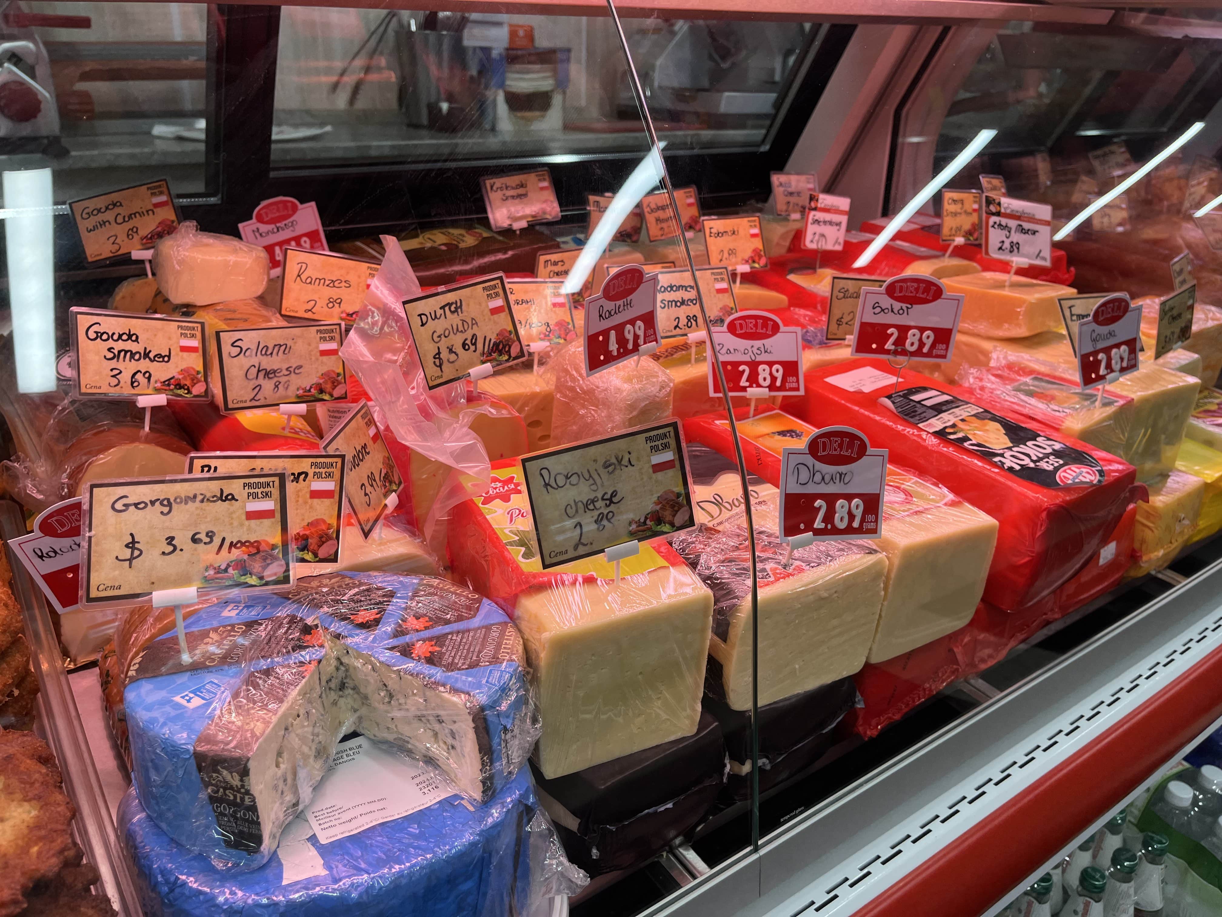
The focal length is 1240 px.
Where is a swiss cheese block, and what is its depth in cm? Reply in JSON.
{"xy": [987, 470], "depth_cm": 82.9}
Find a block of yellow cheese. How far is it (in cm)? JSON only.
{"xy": [1007, 303], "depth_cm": 105.4}
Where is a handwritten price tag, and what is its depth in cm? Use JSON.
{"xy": [183, 536], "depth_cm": 61.9}
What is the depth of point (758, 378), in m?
0.851
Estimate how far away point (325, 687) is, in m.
0.629
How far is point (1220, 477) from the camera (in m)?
0.997
